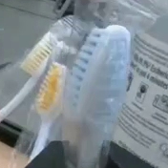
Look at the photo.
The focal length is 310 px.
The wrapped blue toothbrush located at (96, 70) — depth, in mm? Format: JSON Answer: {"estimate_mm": 96}
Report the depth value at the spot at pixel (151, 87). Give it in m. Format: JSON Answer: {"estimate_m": 0.167}
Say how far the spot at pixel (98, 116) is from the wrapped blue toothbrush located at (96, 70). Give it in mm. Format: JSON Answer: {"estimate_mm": 15}
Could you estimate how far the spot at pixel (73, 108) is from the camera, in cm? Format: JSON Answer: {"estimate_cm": 10.0}
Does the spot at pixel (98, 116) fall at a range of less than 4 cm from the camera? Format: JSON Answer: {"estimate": false}
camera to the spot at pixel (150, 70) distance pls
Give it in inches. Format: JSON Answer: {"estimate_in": 6.6}
